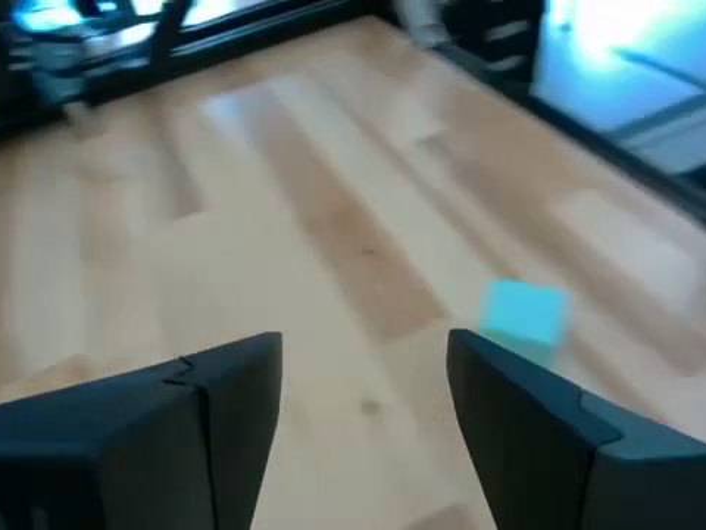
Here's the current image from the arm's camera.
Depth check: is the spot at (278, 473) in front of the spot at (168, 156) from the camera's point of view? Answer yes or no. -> Yes.
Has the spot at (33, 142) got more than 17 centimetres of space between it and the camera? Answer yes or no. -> Yes.
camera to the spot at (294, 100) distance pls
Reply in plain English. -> Looks like 39.7 centimetres.
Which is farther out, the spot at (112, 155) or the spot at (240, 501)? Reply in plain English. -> It's the spot at (112, 155).
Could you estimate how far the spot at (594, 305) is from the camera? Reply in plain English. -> Roughly 22.9 centimetres.
